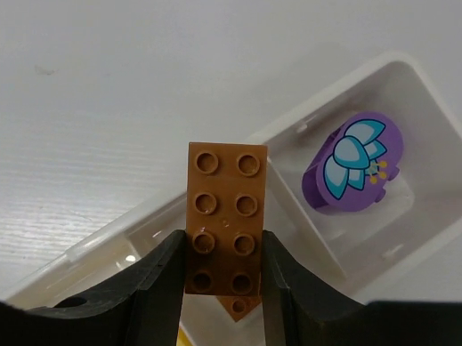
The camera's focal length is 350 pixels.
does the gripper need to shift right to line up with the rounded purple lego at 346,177 yes
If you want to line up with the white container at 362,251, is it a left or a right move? right
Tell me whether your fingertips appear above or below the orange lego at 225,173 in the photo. below
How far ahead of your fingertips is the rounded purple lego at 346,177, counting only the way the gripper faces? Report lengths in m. 0.053 m
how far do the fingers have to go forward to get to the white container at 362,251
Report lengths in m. 0.036 m
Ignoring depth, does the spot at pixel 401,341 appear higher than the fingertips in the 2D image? no
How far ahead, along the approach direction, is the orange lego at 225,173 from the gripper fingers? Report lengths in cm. 1.4 cm
